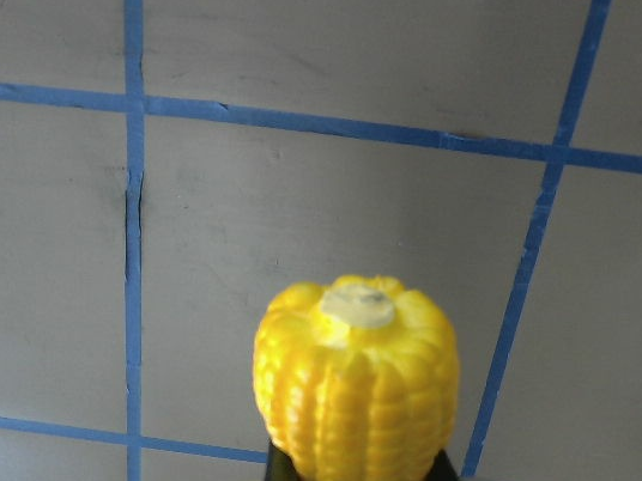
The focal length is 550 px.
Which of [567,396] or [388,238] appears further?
[567,396]

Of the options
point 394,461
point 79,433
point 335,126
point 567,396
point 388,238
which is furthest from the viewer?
point 79,433

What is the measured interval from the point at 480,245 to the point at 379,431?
24.0 centimetres

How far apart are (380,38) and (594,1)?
0.110 meters

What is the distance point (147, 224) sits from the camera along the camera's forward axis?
0.337m

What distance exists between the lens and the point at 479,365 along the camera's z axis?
361 mm

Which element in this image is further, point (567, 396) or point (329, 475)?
point (567, 396)

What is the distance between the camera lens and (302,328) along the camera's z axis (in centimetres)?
12.0

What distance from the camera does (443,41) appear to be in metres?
0.297

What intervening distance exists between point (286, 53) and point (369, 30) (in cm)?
4.5

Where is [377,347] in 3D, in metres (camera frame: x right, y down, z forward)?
(0.012, 0.022, 0.113)

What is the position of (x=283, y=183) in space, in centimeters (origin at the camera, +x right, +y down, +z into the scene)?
(-2.2, -3.3, 32.5)

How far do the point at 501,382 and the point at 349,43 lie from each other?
0.234m

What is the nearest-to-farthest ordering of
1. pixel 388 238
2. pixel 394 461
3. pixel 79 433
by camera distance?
pixel 394 461 → pixel 388 238 → pixel 79 433

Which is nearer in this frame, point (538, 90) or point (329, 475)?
point (329, 475)

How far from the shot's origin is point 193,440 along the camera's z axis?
1.281 ft

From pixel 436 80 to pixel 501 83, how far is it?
35mm

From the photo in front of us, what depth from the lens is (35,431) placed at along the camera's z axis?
393 millimetres

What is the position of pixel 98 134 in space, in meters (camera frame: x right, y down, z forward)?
(-0.129, -0.061, 0.320)

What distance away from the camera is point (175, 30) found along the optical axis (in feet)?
0.983

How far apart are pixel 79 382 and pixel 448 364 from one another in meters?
0.333

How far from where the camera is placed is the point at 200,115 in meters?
0.314

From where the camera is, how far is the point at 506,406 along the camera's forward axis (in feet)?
1.217
